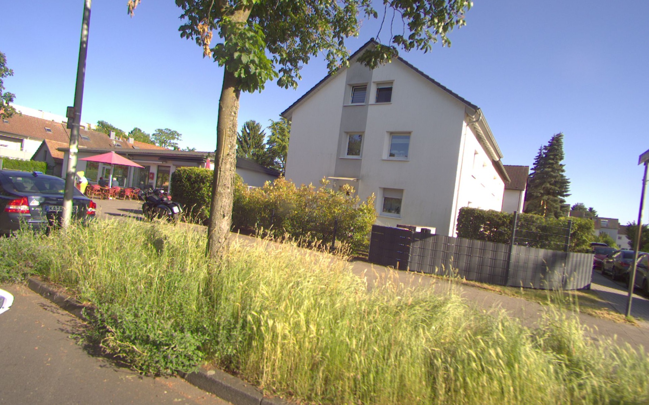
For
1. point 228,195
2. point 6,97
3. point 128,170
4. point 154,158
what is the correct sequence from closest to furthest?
1. point 228,195
2. point 6,97
3. point 154,158
4. point 128,170

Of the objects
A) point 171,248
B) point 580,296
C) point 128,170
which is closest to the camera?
point 171,248

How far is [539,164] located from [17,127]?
73.8 metres

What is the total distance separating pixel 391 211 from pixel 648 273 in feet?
32.7

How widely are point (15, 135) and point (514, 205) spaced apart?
221 ft

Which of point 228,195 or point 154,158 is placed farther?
point 154,158

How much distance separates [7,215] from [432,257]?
9.14 metres

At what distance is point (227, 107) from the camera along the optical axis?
4.50 metres

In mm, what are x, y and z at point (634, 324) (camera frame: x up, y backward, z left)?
(-2093, -6408, -5932)

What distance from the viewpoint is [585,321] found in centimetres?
614

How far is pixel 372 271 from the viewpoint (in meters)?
8.14

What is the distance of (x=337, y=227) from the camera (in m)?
10.2

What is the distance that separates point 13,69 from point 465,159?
2486 centimetres

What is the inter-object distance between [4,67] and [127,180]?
9.68m

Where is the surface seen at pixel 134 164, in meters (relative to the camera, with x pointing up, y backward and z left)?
(3.03, -22.33, 12.81)

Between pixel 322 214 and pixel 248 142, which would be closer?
pixel 322 214

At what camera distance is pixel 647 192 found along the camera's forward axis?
6.55 meters

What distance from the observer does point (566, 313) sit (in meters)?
6.53

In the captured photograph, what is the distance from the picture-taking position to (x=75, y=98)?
622 cm

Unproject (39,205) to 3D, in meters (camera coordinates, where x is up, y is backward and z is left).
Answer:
(0.12, -6.48, 5.58)

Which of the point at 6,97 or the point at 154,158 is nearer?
the point at 6,97

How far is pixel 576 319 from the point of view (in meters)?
6.15

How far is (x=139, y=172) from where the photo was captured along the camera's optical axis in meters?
25.6
